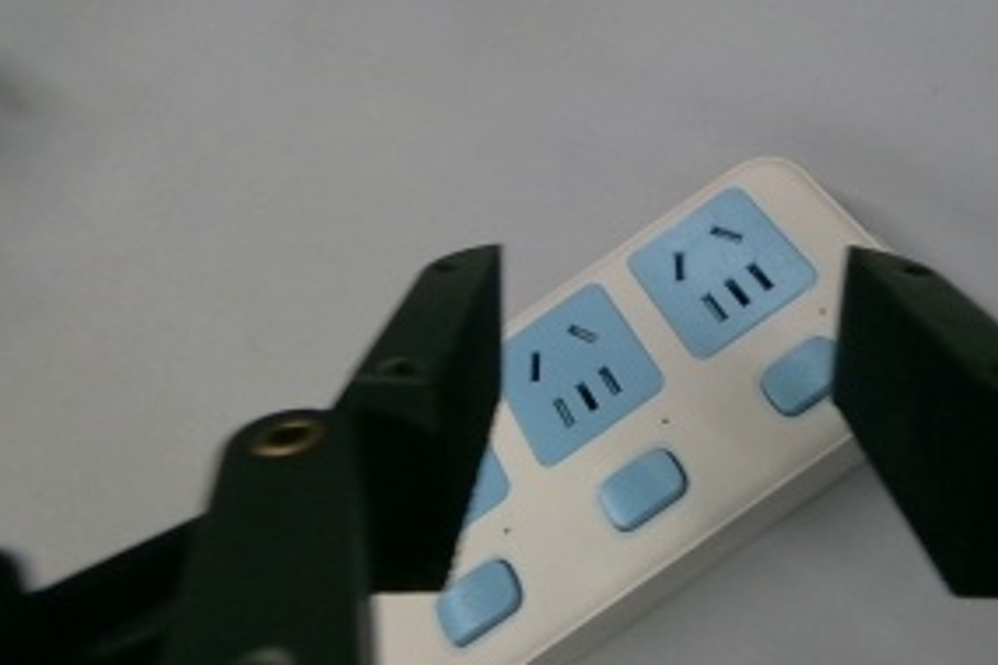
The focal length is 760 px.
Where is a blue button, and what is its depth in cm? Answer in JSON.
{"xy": [642, 488], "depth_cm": 15.9}
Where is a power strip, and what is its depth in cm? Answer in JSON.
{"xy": [670, 432], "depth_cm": 16.3}
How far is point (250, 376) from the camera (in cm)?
24.8
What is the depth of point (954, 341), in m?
0.078
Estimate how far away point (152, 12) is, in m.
0.381
